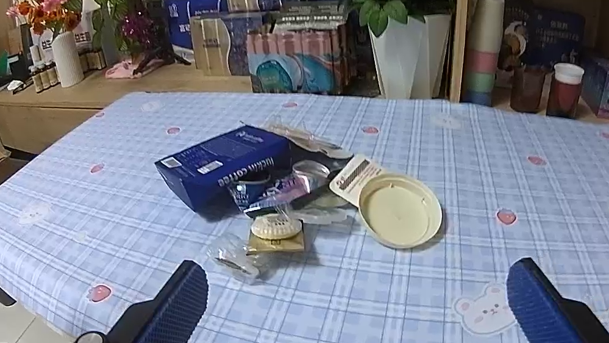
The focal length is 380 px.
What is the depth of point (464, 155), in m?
0.543
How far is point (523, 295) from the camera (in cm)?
9.9
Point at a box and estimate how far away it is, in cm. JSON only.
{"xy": [200, 172], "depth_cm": 40.5}
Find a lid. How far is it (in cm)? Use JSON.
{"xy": [400, 210], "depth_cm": 40.8}
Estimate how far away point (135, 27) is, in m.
1.010
